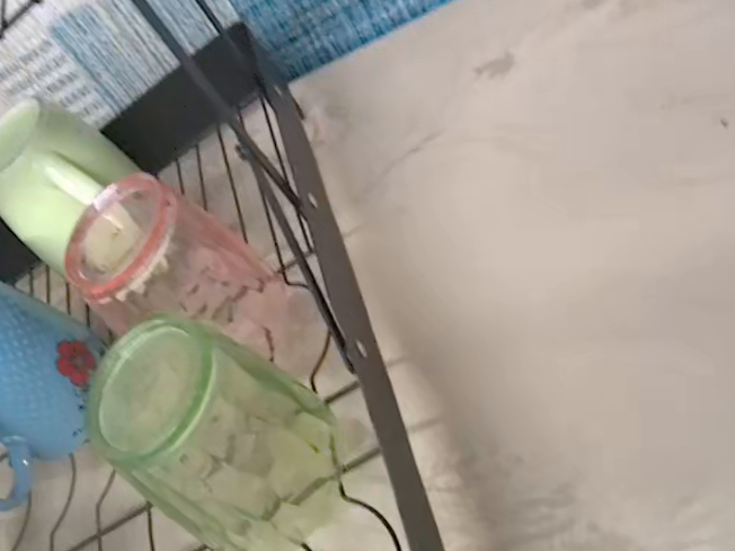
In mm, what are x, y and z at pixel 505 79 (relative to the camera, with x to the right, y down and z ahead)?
(72, -97, 452)

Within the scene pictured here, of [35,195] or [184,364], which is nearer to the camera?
[184,364]

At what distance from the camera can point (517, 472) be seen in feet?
1.065

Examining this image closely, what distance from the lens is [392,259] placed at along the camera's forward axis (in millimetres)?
418

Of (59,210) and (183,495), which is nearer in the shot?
(183,495)

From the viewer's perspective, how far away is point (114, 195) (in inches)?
14.55

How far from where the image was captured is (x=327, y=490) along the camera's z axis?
1.093ft

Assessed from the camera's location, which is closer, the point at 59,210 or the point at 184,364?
the point at 184,364

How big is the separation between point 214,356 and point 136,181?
0.381ft

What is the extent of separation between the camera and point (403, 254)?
1.371 feet

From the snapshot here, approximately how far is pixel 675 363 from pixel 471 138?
0.556 feet

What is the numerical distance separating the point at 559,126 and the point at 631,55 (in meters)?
0.046

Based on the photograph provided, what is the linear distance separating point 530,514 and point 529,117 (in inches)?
8.00

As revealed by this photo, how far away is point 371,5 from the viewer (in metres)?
0.549

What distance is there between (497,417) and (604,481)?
53 mm

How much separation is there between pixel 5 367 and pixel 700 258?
33.8cm

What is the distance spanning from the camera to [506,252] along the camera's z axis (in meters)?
0.388

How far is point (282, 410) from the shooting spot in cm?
31.2

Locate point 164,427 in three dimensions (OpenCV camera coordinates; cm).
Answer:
(-7.8, 5.4, 27.9)

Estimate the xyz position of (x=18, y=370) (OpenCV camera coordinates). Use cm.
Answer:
(-19.0, 4.8, 38.9)

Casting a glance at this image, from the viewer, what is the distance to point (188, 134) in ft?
1.722
